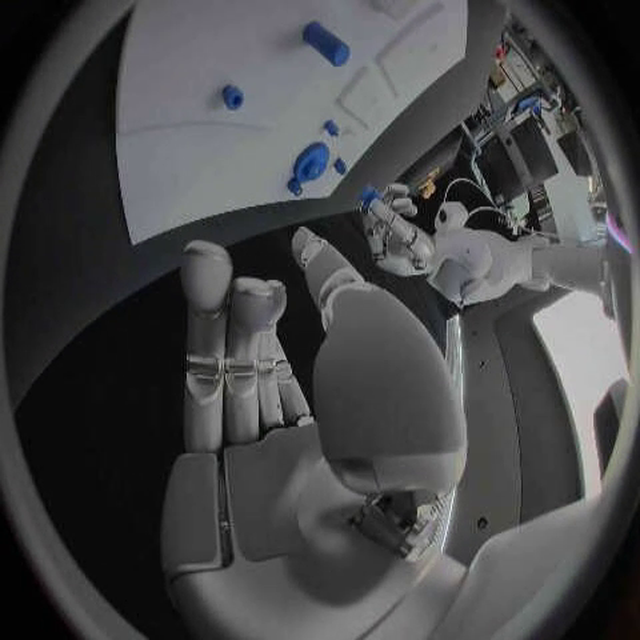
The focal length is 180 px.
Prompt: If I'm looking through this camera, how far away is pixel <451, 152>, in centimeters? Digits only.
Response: 88.0

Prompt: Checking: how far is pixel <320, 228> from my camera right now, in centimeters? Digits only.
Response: 103.3

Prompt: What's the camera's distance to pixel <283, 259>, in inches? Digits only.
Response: 31.6

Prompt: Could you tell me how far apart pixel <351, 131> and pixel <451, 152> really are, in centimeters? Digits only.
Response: 138.7

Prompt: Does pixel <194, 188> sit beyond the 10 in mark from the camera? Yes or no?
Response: no

